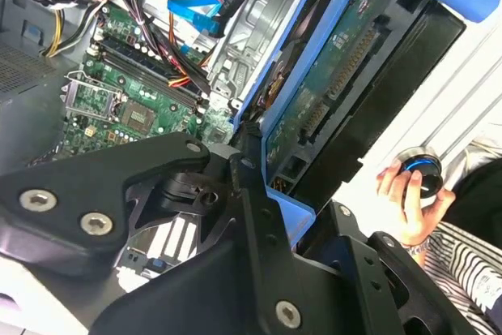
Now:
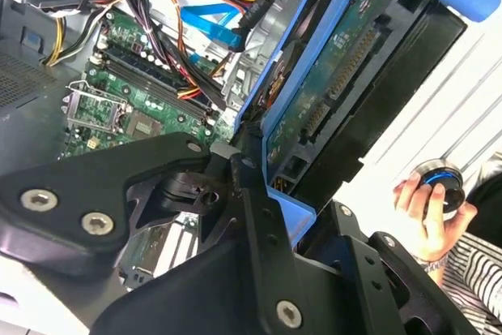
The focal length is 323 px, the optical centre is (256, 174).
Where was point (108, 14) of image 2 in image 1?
[103, 8]
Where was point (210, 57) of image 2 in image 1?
[200, 49]
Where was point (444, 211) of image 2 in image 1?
[422, 196]
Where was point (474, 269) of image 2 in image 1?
[458, 261]
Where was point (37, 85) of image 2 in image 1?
[37, 74]
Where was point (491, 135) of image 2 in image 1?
[467, 124]
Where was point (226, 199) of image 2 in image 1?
on the gripper
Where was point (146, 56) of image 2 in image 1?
[139, 47]
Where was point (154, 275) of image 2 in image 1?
[147, 255]
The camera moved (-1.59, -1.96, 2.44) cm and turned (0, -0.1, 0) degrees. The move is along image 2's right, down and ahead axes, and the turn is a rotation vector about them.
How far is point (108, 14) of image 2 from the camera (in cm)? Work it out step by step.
Same point in image 1: (103, 8)
Lens distortion: small
With the camera's turn undone = (103, 8) rotated by (0, 0.1, 0) degrees = (104, 8)
Shift in y = 8 - 14 = -6 px, too small to triangulate
Estimated depth: about 35.2 cm
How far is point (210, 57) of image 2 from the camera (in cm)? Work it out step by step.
Same point in image 1: (200, 49)
Lens distortion: small
With the camera's turn undone = (200, 49) rotated by (0, 0.1, 0) degrees = (201, 49)
Shift in x = 201 - 210 = -9 px, too small to triangulate
Estimated depth: about 38.3 cm
